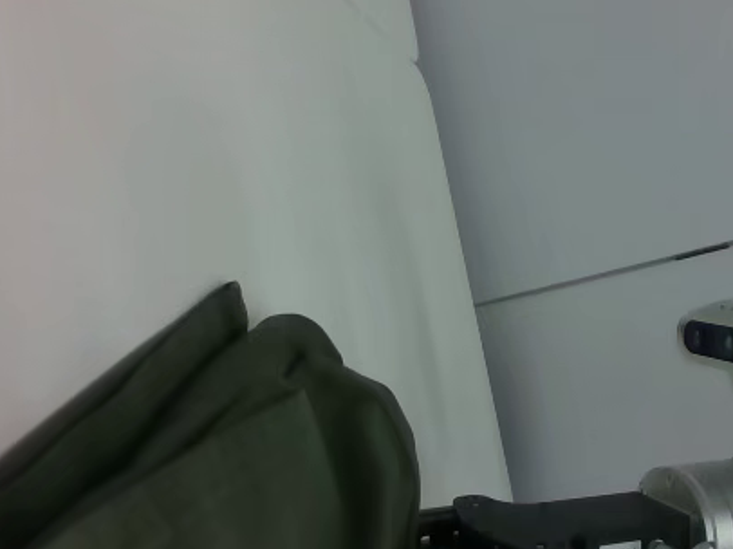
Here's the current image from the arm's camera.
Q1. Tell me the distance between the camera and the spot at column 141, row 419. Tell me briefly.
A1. 15.1 inches from the camera.

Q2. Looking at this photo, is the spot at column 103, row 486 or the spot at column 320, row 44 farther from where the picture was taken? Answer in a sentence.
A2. The spot at column 320, row 44 is further.

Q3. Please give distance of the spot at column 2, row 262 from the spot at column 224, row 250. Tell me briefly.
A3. Straight line: 6.0 inches.

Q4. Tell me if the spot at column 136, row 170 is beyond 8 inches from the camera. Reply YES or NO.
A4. YES

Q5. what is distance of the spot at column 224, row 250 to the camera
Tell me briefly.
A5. 19.3 inches, roughly.

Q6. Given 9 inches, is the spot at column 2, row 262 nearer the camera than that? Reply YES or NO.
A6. NO

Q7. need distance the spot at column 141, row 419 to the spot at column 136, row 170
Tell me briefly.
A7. About 4.1 inches.

